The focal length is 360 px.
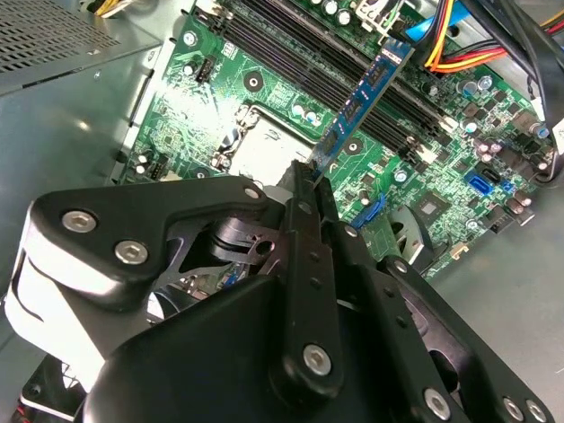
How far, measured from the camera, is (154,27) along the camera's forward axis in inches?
8.36

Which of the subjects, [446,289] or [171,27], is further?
[446,289]

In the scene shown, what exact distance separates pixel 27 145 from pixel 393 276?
0.140 meters

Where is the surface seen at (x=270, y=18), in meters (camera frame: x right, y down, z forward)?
(-0.006, -0.104, 0.191)

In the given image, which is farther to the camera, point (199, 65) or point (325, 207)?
point (199, 65)

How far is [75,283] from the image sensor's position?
0.069 m

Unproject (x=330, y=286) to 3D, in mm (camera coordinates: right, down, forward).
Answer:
(12, 19, 89)

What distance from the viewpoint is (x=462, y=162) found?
0.230 meters

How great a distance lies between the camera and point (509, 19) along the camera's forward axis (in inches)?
5.43

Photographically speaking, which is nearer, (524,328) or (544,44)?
(544,44)

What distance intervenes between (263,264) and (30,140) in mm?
99

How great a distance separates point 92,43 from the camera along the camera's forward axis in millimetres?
161

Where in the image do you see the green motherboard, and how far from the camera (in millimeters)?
[213,101], 223 millimeters

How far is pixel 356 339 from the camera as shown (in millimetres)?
85

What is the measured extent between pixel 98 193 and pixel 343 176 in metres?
0.183

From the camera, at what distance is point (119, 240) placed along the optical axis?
73 mm

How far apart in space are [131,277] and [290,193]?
0.085 metres

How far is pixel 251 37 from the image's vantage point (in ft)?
0.650
